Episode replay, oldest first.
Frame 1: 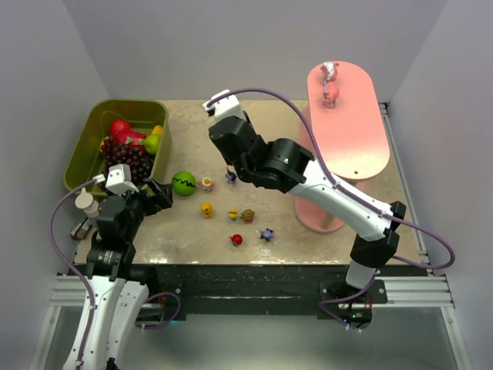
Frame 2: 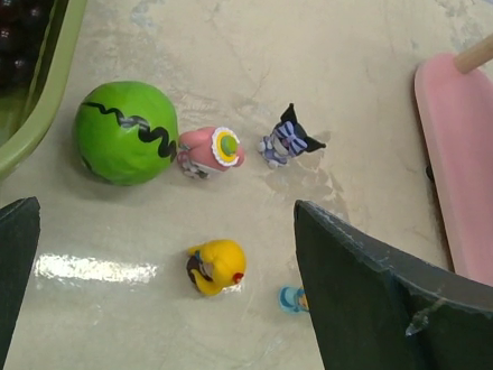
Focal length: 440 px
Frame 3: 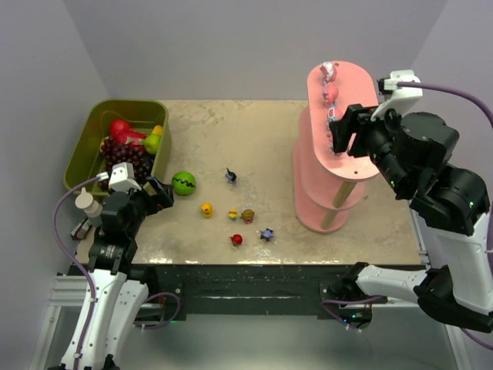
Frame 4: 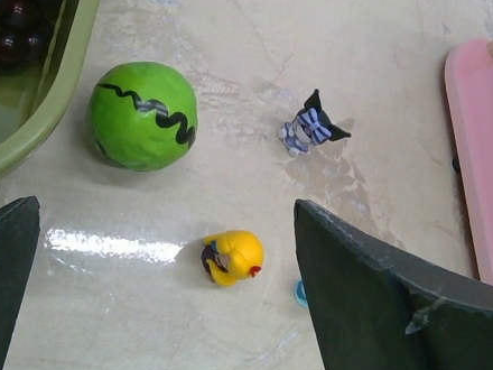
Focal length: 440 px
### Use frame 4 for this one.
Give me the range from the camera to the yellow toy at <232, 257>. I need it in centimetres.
30.5 cm

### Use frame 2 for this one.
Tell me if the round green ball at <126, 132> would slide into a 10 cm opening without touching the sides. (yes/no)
yes

